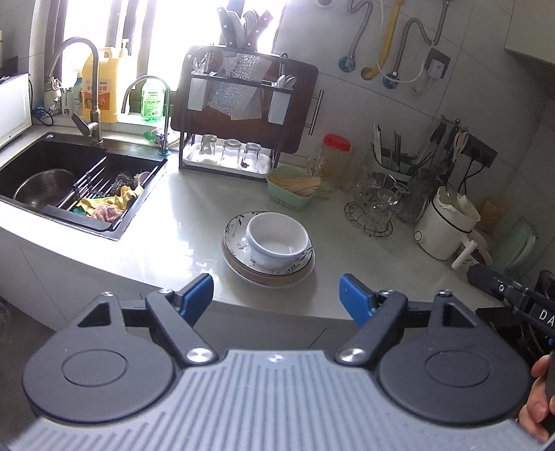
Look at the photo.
**Question:** What's the distance between the floral plate at (x=236, y=233) and the tan plate at (x=271, y=278)? Use cm.
**Answer:** I'd say 13.8 centimeters.

**Question:** Give me the range from the camera to the green basket at (x=295, y=187). Use cm.
**Answer:** I'd say 70.7 centimeters.

**Question:** dist the green basket at (x=295, y=187) to the white kettle at (x=447, y=226)? Use cm.
**Answer:** approx 46.8 centimeters

**Question:** How far back from the lens is the dish rack at (x=224, y=169)? Use cm.
**Answer:** Depth: 77.0 centimeters.

**Question:** How far does the camera sit from the white bowl at (x=278, y=239)? Use cm.
**Answer:** That's 55.8 centimeters.

**Question:** Compute the depth of the floral plate at (x=236, y=233) in camera coordinates. Use cm.
**Answer:** The depth is 55.5 centimeters.

